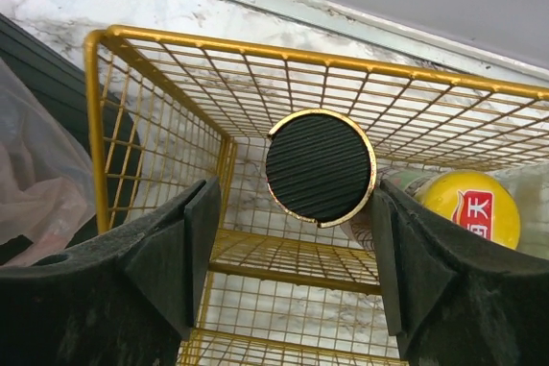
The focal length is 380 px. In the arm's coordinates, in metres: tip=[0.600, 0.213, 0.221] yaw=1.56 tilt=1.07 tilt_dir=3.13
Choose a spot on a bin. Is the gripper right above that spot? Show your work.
Bin: pixel (291, 298)
Spot straight below the gripper: (295, 187)
Offset right in the picture: about -0.011 m
Offset up in the picture: about -0.082 m
Picture right, in the arm's axes = (cos(yaw), sin(yaw)) = (cos(1.56), sin(1.56)) = (0.011, 1.000)
Picture up, in the arm's axes = (-sin(yaw), cos(yaw)) = (-1.000, 0.011)
Move = offset right * picture right + offset up * picture up = -0.011 * (0.011, 1.000) + (-0.082) * (-1.000, 0.011) = (0.082, -0.012) m
Goal = tip + move = (0.600, 0.213) + (0.082, -0.012) = (0.682, 0.201) m
Distance to move = sqrt(0.082^2 + (-0.012)^2) = 0.083 m
Lined up (within 0.02 m)? 0.083 >= 0.02, so no
